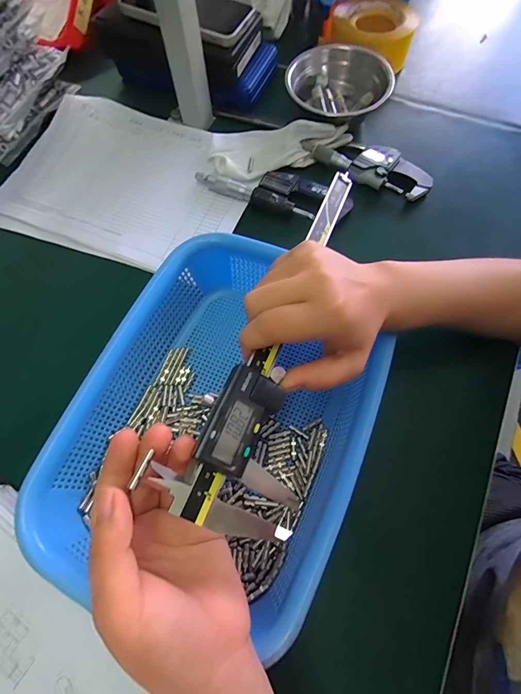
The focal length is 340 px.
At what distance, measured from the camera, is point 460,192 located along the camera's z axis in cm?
41.6

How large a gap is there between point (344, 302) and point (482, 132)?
41.7 cm

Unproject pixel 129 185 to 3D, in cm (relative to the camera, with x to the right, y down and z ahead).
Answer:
(-16.3, -20.1, 42.1)

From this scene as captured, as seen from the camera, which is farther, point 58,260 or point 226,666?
point 58,260

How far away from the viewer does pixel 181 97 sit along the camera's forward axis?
408 mm

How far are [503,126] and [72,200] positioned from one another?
55.5 cm

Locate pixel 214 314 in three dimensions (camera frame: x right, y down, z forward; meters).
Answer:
(-0.048, -0.034, 0.357)

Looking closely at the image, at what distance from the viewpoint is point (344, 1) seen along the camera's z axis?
446 mm

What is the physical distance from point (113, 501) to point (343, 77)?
1.730 ft

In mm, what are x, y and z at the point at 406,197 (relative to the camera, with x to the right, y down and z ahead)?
(169, -172, 390)

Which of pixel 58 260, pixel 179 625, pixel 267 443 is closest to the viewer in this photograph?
pixel 179 625

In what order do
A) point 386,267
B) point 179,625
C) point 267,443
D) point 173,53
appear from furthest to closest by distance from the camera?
point 173,53 > point 267,443 > point 386,267 > point 179,625

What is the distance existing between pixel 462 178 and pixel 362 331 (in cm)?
33.9

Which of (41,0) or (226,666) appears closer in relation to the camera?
(226,666)

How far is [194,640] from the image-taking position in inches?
6.15

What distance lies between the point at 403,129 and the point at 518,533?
503 millimetres

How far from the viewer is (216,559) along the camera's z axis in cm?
19.1

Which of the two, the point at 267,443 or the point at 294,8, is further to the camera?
the point at 294,8

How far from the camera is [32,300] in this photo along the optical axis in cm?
49.6

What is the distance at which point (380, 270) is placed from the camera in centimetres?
24.3

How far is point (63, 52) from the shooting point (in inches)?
17.09

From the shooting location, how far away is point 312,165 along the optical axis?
0.42 meters

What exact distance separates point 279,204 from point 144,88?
0.29 meters
